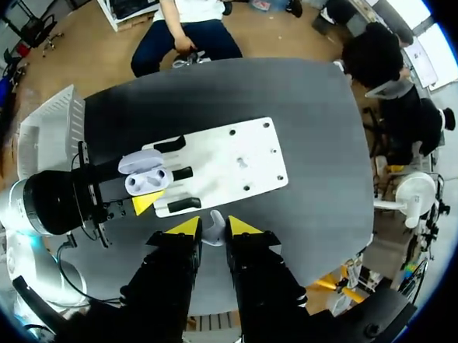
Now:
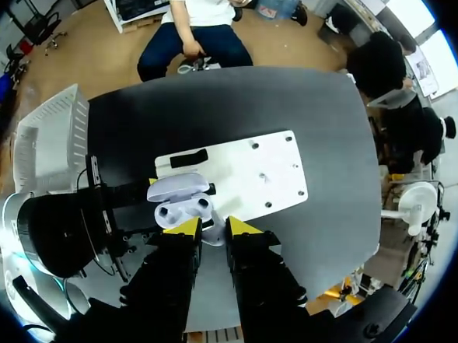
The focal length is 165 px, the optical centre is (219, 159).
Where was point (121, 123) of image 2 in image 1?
[113, 117]
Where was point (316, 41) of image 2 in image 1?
[311, 32]
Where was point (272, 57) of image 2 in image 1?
[266, 49]
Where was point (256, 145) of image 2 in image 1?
[233, 131]
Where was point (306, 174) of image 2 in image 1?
[286, 159]
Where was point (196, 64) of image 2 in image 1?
[190, 59]
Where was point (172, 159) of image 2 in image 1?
[155, 146]
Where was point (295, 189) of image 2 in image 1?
[273, 173]
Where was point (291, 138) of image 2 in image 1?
[269, 124]
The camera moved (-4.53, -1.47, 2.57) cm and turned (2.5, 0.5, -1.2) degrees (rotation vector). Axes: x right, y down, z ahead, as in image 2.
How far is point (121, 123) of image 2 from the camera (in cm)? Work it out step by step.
Same point in image 1: (113, 117)
Lens distortion: too large to triangulate
Depth ≈ 31.5 cm
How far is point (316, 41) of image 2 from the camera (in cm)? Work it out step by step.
Same point in image 1: (311, 32)
Lens distortion: too large to triangulate
Depth ≈ 134.6 cm
